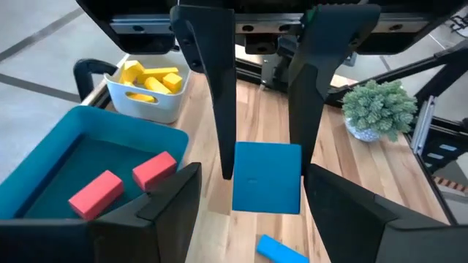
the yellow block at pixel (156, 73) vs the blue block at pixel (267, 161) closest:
The blue block.
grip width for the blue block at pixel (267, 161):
3.0 cm.
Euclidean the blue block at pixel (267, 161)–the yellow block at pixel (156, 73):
46.3 cm.
